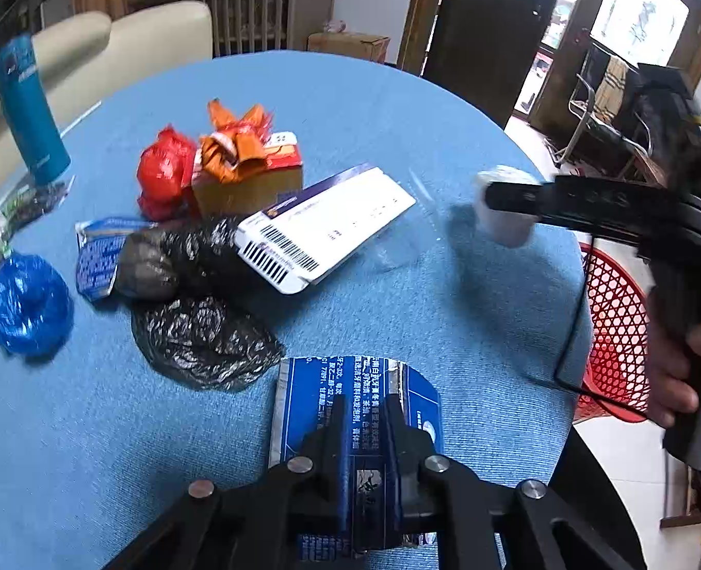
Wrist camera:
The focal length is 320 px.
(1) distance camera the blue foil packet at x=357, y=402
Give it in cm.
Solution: 12.5 cm
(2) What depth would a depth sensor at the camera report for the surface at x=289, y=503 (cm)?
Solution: 6.0 cm
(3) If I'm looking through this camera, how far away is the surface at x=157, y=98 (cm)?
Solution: 35.3 cm
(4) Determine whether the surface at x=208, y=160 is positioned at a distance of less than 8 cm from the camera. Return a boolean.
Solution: false
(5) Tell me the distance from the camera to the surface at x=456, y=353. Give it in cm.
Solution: 16.6 cm
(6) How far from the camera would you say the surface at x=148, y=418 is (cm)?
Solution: 12.8 cm
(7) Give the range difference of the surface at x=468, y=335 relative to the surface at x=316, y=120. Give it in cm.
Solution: -12.8 cm
